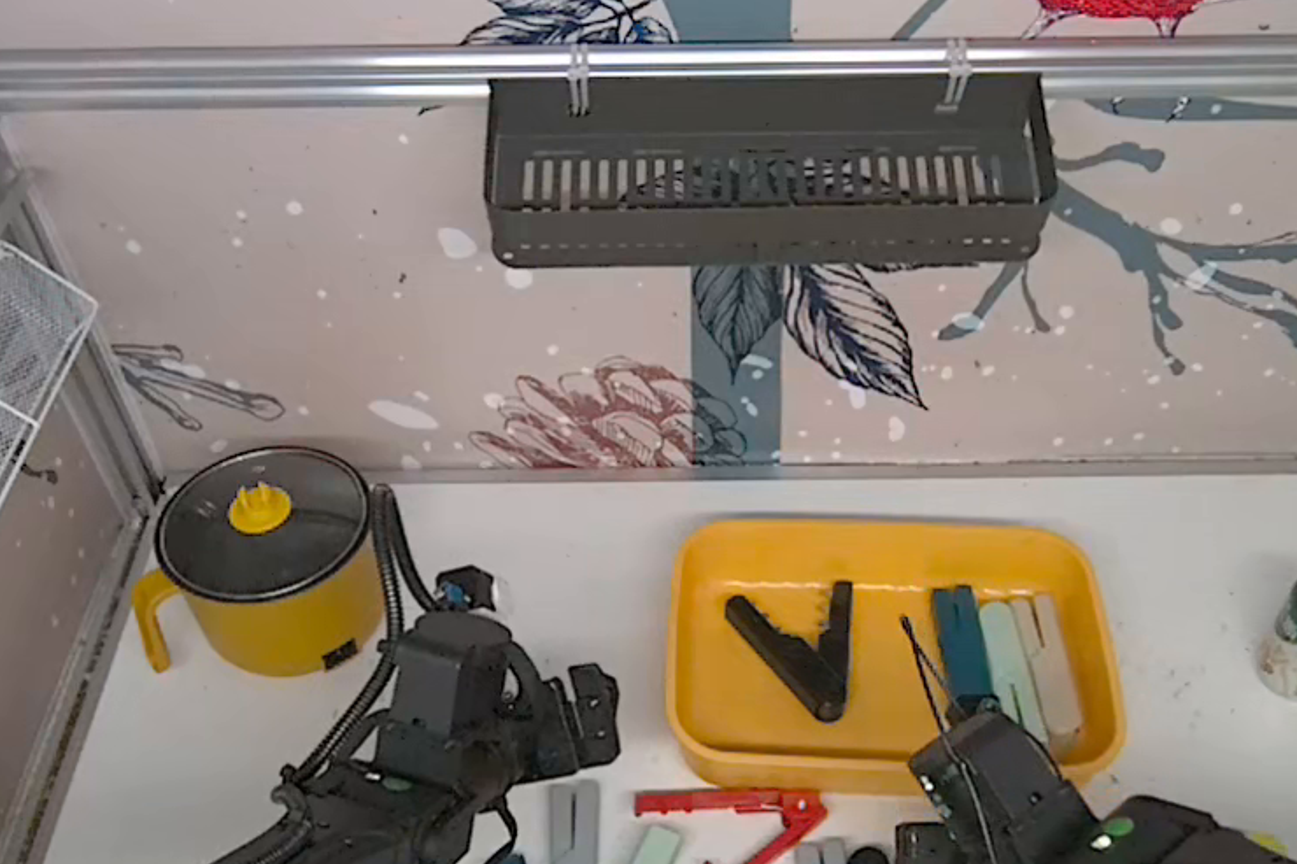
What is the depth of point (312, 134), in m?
1.014
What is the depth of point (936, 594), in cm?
112.9
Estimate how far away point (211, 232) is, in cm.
107.8
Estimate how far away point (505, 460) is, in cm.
127.0
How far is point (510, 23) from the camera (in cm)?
95.0
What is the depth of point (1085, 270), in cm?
111.6
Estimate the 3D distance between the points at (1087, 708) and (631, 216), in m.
0.551
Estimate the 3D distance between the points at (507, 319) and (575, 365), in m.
0.080
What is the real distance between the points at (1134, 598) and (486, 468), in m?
0.625
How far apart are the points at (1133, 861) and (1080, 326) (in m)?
0.670
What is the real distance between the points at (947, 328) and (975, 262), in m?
0.074
